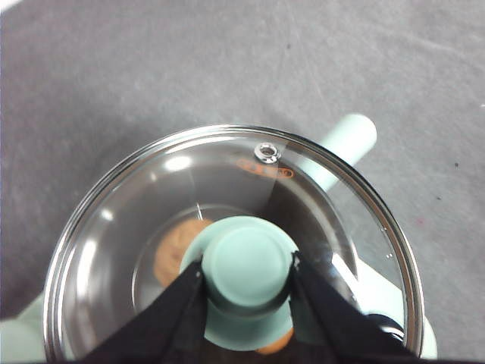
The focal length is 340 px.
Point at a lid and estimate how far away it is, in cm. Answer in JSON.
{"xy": [162, 204], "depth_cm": 17.6}
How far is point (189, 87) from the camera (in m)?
0.401
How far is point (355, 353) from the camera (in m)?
0.068
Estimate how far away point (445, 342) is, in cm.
31.8
